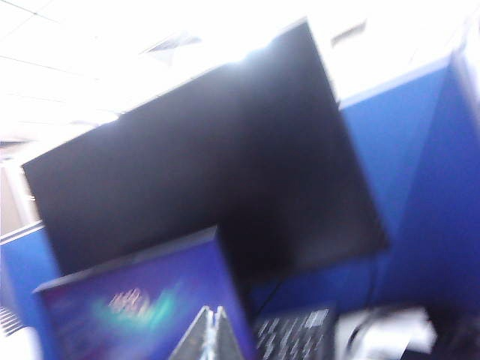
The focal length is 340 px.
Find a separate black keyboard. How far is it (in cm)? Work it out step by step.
Position in the image: (298, 335)
Opposite edges: (256, 334), (334, 334)
Span in the image = 334 - 256 = 78 px
True span ~ 13.0 cm
Distance from the camera = focal length * true span / span in the image = 340 * 13.0 / 78 = 56.7 cm
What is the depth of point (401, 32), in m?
2.568
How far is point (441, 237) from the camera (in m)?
0.620
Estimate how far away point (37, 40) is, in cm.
309.3
